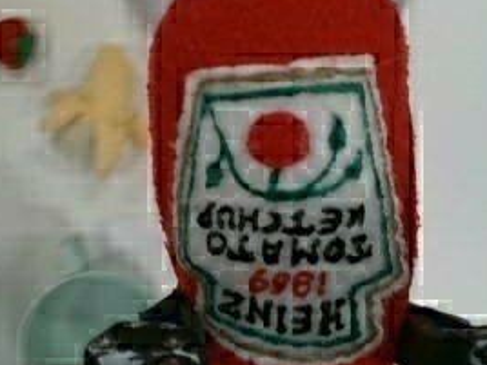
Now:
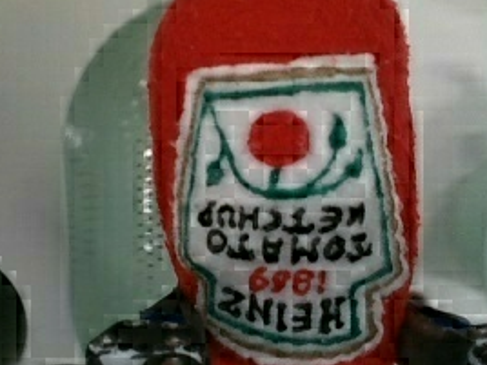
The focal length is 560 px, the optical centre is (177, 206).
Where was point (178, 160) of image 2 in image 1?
moved
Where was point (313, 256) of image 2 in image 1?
moved
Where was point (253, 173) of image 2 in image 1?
moved
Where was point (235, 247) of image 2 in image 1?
moved
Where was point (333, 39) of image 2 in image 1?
moved
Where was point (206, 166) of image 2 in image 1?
moved
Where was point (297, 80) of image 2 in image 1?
moved
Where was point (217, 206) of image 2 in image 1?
moved
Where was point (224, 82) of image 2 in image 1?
moved
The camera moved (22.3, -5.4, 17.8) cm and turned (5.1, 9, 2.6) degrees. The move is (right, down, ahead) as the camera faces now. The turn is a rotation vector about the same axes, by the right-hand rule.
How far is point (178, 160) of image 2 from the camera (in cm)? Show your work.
Same point in image 1: it moved, so can't triangulate
Depth by eye ≈ 14.3 cm
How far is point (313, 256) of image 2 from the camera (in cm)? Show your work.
Same point in image 1: it moved, so can't triangulate
Depth by eye ≈ 14.1 cm
